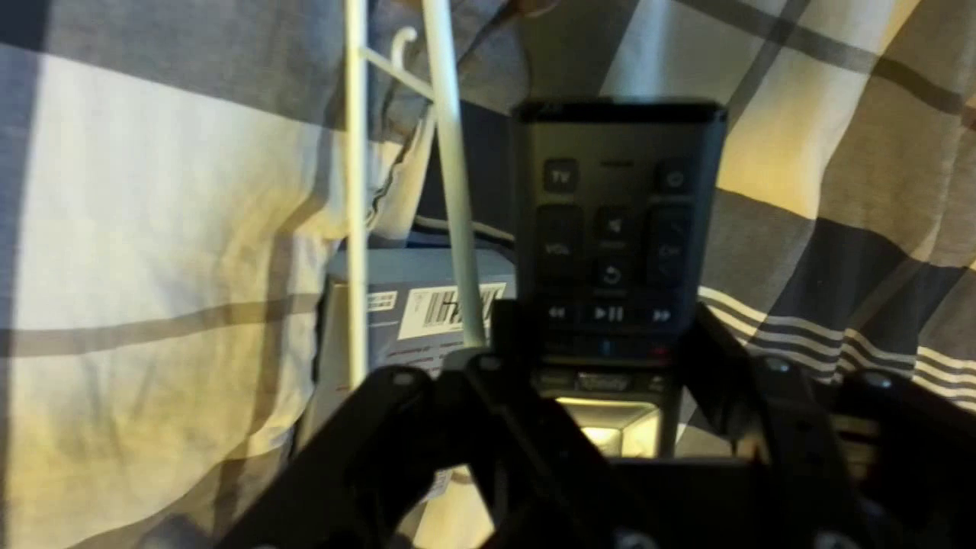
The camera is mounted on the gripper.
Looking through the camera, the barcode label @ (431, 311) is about 276 millimeters away.
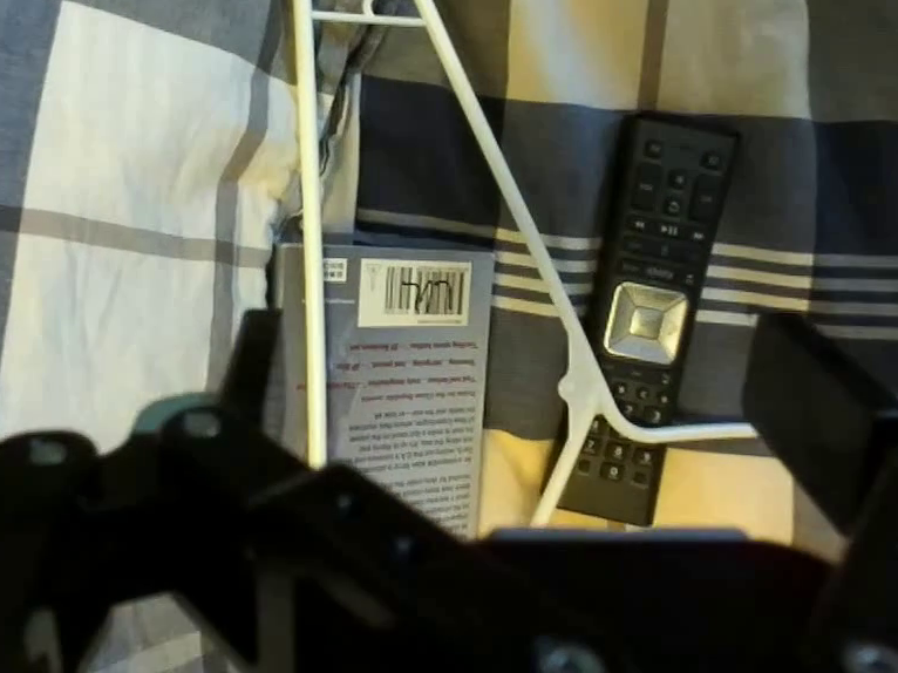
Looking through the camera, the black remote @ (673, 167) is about 387 millimeters away.
